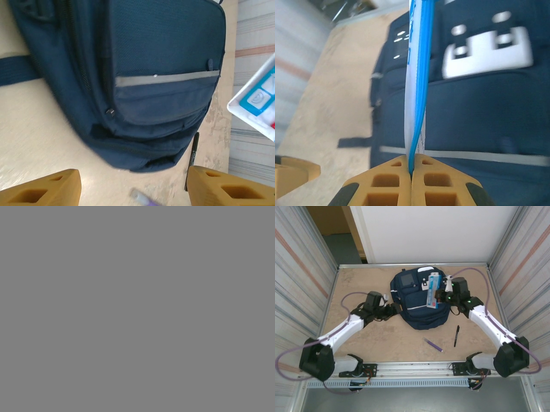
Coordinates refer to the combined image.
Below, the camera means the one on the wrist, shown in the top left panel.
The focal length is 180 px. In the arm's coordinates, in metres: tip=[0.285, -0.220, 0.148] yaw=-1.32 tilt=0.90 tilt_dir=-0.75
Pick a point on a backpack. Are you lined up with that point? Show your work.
Backpack: pixel (160, 56)
Spot straight below the gripper: (41, 142)
Error right in the image: about 0.109 m
Error up in the image: about 0.097 m
Image right, in the arm's axes = (cos(yaw), sin(yaw)) = (cos(-1.32), sin(-1.32)) = (0.248, -0.969)
Image up, in the arm's axes = (-sin(yaw), cos(yaw)) = (0.969, 0.248)
Move = error right * image right + error up * image up = 0.109 * (0.248, -0.969) + 0.097 * (0.969, 0.248) = (0.121, -0.082) m
Target = tip + move = (0.285, -0.220) + (0.121, -0.082) = (0.406, -0.302) m
Length of the move = sqrt(0.121^2 + (-0.082)^2) = 0.146 m
Lined up (within 0.02 m)? 0.146 >= 0.02, so no
